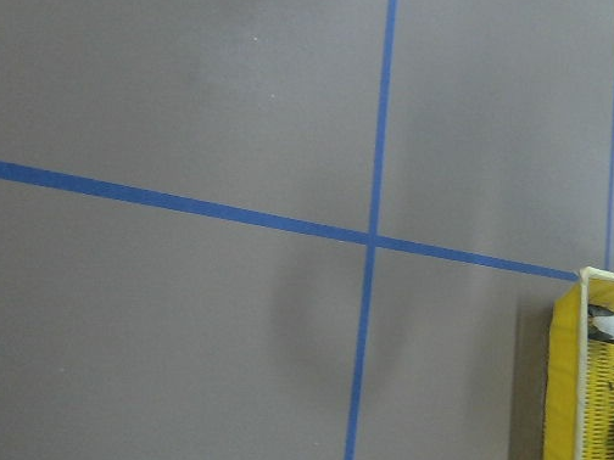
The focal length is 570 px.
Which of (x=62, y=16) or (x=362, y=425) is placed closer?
(x=62, y=16)

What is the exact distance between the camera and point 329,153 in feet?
1.51

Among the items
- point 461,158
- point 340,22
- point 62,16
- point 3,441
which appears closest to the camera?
point 3,441

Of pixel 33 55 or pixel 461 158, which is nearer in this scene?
pixel 33 55

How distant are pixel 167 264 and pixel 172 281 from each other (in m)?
0.01

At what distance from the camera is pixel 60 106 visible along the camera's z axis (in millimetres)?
350

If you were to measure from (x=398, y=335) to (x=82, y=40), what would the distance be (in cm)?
33.3

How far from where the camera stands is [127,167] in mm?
370

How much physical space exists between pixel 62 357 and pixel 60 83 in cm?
16.5

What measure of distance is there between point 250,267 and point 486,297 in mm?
271

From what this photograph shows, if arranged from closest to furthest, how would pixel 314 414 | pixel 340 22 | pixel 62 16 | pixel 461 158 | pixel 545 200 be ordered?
pixel 62 16, pixel 314 414, pixel 340 22, pixel 461 158, pixel 545 200

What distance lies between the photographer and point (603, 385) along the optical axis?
2.211 feet

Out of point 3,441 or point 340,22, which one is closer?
point 3,441

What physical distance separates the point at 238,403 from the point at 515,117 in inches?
16.49

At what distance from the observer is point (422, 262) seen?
51.5cm

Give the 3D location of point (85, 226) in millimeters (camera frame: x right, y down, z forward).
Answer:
(-135, -2, 355)

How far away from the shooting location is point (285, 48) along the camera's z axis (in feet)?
1.45

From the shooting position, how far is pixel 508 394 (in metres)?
0.58

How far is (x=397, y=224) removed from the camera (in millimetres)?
500

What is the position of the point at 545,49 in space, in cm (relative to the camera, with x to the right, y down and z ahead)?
(27.3, -20.8, 63.9)

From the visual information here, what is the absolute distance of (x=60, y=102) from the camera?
350mm

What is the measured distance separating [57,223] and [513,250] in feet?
1.45

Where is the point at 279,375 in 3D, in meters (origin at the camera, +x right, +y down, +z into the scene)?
(-0.021, 0.110, 0.425)
